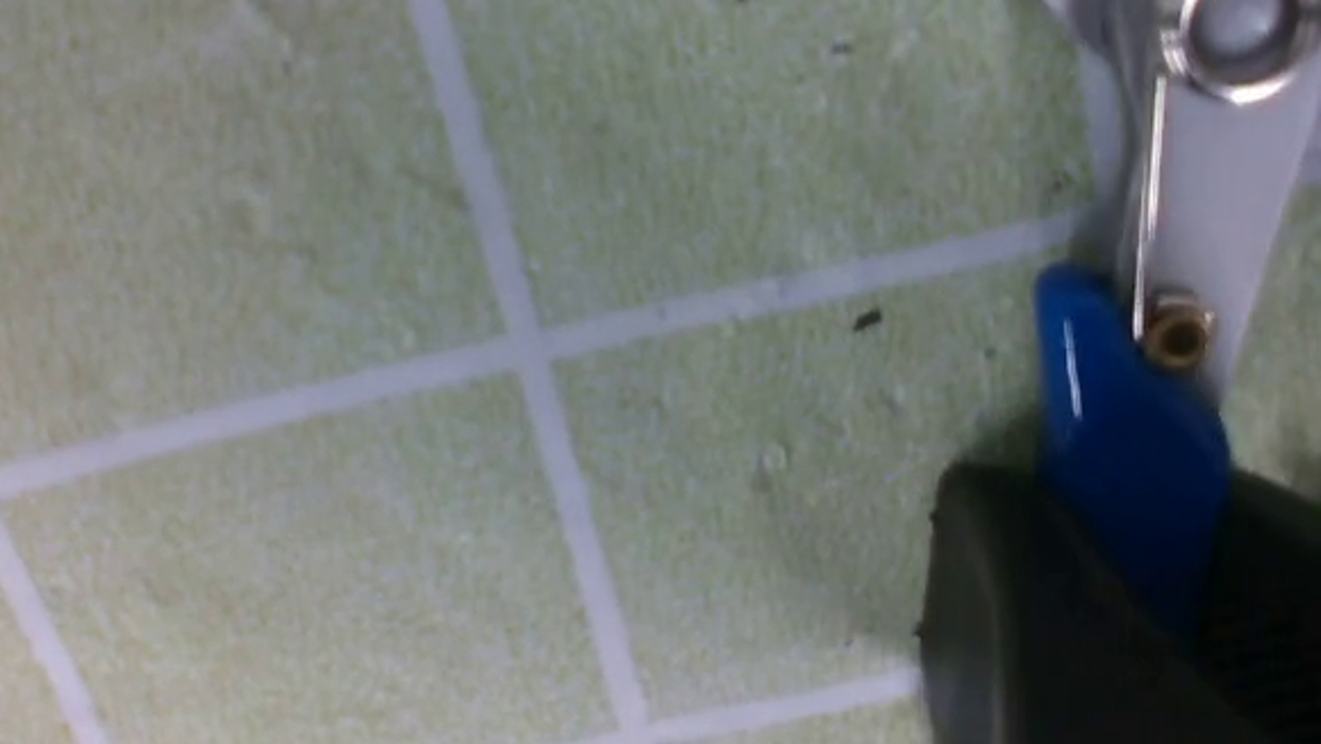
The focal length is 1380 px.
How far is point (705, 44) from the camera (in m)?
0.106
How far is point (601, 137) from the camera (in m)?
0.108
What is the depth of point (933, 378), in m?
0.116
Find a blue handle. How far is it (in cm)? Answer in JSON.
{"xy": [1128, 415], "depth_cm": 10.4}
